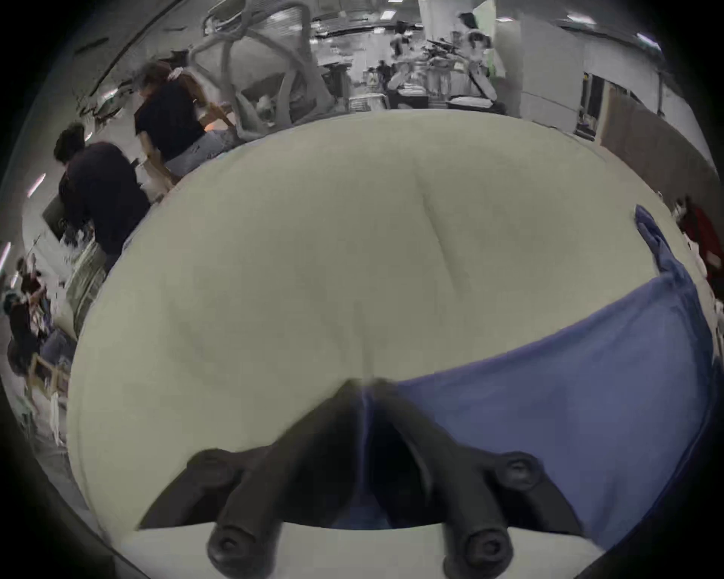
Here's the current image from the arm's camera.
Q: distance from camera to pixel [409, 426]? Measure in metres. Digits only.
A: 0.070
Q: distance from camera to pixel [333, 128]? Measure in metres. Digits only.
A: 0.466
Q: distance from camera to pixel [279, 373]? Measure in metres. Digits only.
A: 0.128
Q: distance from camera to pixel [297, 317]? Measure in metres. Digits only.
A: 0.150
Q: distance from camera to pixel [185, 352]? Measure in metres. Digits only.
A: 0.147
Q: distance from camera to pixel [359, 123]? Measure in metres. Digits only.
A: 0.459
